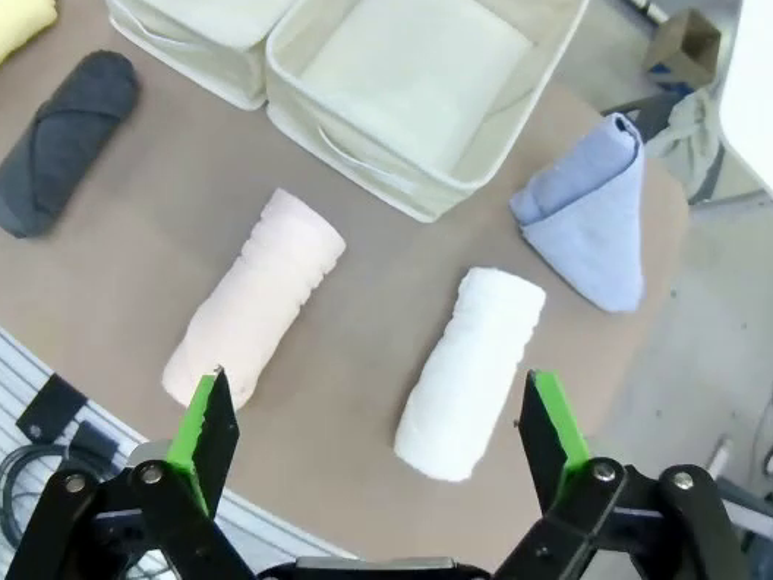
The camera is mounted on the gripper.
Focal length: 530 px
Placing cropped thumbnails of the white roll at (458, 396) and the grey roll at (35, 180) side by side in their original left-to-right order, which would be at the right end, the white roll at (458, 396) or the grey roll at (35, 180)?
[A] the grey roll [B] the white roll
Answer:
[B] the white roll
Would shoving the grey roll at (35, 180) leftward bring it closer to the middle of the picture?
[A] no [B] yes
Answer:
[A] no
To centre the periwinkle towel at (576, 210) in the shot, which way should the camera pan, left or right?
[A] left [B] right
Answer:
[B] right
